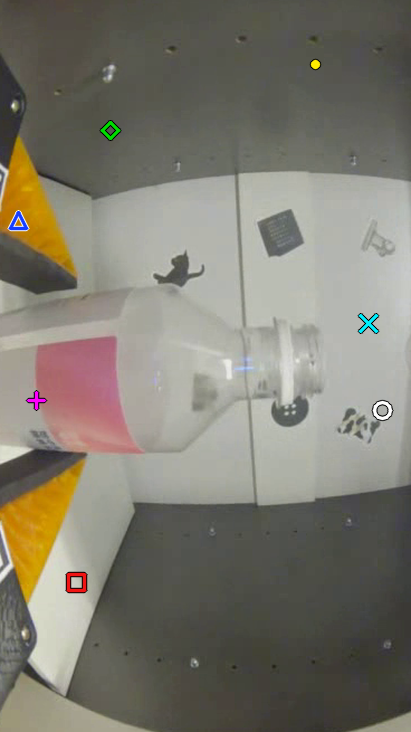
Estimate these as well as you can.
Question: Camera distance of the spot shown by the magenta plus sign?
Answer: 11.1 centimeters.

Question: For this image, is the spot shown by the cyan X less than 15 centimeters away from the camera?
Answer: No.

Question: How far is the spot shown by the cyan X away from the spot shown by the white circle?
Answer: 10.6 centimeters.

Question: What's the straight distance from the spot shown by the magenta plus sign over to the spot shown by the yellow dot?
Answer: 19.4 centimeters.

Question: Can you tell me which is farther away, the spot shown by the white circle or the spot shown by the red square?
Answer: The spot shown by the white circle.

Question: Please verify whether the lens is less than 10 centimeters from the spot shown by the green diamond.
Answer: No.

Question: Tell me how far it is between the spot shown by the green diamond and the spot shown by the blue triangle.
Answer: 13.3 centimeters.

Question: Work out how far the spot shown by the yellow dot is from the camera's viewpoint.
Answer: 11.5 centimeters.

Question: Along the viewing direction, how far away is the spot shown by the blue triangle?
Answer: 9.9 centimeters.

